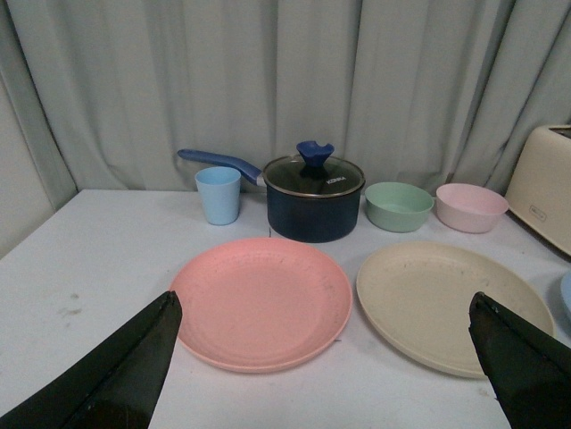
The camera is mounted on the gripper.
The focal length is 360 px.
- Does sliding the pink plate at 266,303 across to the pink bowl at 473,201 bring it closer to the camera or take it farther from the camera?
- farther
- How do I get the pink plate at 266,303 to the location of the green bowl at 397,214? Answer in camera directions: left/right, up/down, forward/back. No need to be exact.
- right by 8 inches / up by 5 inches / forward by 5 inches
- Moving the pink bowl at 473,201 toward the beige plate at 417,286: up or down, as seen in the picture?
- down
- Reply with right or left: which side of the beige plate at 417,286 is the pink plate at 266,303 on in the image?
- left
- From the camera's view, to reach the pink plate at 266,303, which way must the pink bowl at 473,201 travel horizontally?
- left
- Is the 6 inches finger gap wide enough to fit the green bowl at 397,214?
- yes
